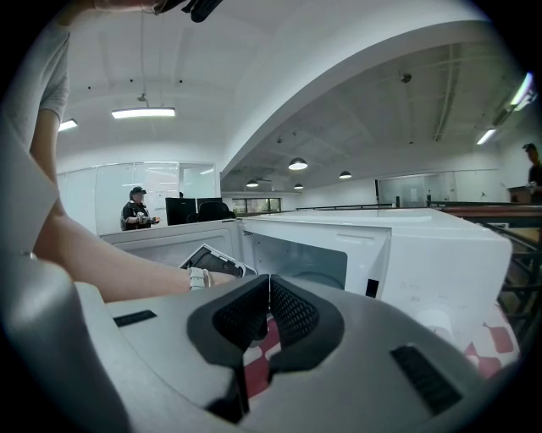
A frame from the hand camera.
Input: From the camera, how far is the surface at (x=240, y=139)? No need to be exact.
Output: Roughly 2.1 metres.
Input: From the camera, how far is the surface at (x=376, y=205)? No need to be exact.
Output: Roughly 4.0 metres.
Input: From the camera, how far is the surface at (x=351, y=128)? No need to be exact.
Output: Roughly 2.8 metres.
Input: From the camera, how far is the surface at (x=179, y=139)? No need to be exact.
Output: Roughly 2.5 metres.
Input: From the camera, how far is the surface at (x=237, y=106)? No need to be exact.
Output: Roughly 2.2 metres.
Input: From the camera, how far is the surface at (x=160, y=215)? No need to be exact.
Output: Roughly 2.4 metres.
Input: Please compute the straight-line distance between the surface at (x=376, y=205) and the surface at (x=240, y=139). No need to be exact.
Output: approx 5.0 metres
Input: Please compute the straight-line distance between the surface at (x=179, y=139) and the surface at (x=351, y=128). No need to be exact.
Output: About 4.6 metres, straight-line.
